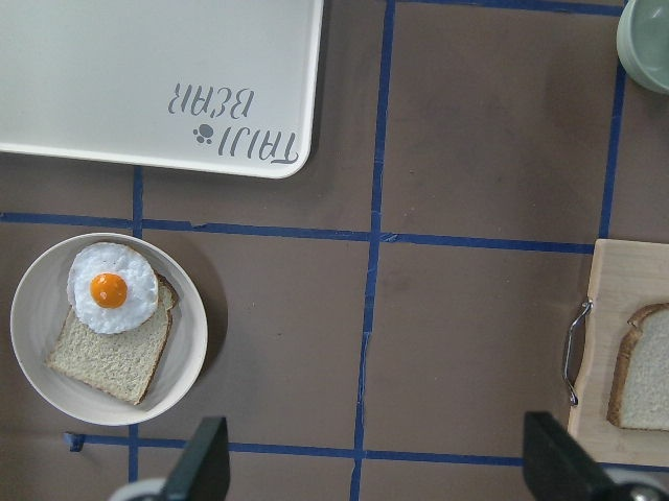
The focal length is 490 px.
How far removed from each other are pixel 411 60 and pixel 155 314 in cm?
36.0

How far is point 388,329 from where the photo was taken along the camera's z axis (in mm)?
510

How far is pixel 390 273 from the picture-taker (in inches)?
19.81

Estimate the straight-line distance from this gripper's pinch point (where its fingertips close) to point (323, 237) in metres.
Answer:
0.347

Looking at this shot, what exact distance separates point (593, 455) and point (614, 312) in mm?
155

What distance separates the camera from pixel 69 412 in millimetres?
493

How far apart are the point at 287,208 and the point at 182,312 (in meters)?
0.153

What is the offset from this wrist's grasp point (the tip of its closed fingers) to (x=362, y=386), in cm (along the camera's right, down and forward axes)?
(1.5, 8.7, 35.7)

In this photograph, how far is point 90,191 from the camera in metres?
0.495

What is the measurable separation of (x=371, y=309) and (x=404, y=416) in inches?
4.84

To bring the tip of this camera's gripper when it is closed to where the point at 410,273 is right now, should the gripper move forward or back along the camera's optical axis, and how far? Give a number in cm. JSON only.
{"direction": "forward", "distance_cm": 34.3}

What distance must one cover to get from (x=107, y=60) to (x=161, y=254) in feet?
0.656

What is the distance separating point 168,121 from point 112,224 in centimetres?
12.1

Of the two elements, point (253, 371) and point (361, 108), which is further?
point (253, 371)

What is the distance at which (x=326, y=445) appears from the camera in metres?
0.525

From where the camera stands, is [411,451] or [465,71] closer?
[465,71]

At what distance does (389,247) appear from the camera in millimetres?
500

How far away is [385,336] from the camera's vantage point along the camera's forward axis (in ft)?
1.676

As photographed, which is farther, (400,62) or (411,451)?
(411,451)

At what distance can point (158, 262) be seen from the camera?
0.487m

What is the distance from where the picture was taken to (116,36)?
475 millimetres

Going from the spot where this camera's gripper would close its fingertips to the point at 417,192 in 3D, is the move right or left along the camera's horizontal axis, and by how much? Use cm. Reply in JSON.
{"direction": "right", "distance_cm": 7.0}

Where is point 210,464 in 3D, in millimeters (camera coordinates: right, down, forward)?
(-33, 56, 126)

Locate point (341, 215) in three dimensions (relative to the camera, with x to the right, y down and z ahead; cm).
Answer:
(0.5, -3.6, 49.6)

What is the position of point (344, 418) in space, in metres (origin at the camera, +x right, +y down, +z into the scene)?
(0.008, 0.180, 0.521)
